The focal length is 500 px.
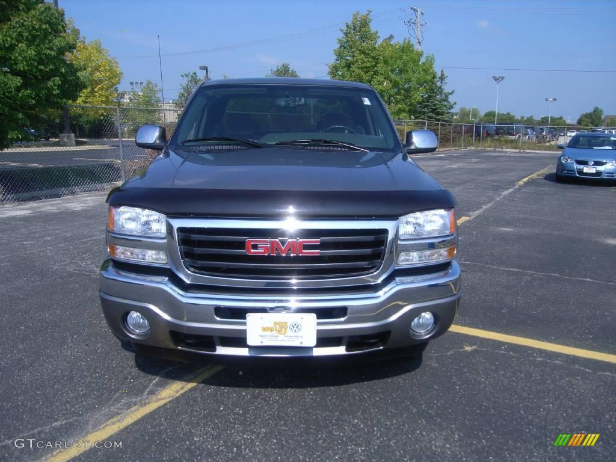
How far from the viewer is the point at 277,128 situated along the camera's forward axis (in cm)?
388

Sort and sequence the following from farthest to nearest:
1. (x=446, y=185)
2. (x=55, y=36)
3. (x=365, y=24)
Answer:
(x=365, y=24) → (x=446, y=185) → (x=55, y=36)

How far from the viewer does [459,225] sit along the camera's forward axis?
25.8 ft

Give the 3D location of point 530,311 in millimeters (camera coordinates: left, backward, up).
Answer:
(-1913, -4266, -694)

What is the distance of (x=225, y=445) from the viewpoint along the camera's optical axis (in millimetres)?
2428

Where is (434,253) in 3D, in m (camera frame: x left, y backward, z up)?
(-0.69, -2.70, -0.12)

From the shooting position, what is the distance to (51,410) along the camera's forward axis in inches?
106

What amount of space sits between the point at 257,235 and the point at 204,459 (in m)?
1.08

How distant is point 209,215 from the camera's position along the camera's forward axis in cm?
250

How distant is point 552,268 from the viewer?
5617mm

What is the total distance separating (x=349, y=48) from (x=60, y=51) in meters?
21.7

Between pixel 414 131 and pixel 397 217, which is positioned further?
pixel 414 131

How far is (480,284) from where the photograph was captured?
4969 millimetres

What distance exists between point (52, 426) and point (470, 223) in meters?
6.87

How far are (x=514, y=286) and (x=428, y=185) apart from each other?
264cm

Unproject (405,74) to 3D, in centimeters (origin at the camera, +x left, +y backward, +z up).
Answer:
(-640, -3253, 1022)

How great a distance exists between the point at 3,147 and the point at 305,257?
10.3 meters

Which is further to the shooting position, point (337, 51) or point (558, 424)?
point (337, 51)

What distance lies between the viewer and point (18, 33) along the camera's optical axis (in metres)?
9.57

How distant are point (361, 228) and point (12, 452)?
6.51 ft

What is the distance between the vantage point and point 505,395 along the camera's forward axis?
2914 mm

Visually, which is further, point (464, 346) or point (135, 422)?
point (464, 346)

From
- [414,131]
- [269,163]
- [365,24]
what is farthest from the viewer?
[365,24]
